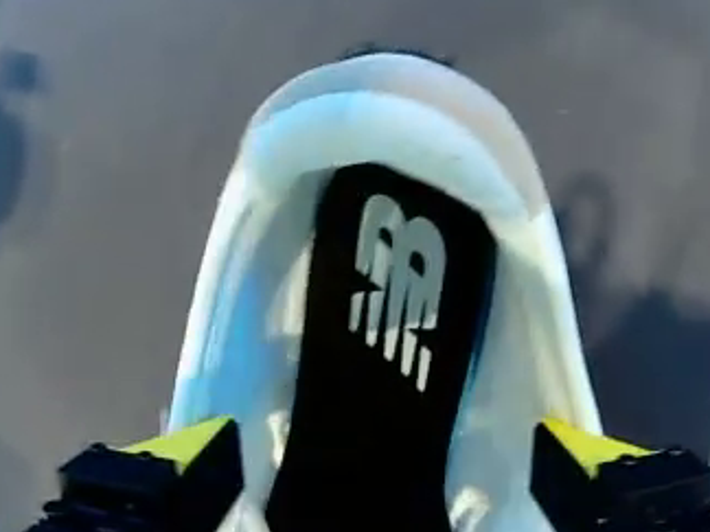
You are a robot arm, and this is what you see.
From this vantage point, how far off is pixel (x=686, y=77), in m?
0.158 m from the camera.

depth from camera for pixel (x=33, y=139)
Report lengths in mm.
219 mm from the camera.

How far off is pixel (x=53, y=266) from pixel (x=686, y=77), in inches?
That's roughly 13.2 in.

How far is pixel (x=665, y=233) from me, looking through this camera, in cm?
Somewhere near 16.5 cm.

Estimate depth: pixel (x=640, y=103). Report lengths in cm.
Depth: 16.4 cm.

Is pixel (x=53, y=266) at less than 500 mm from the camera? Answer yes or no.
yes

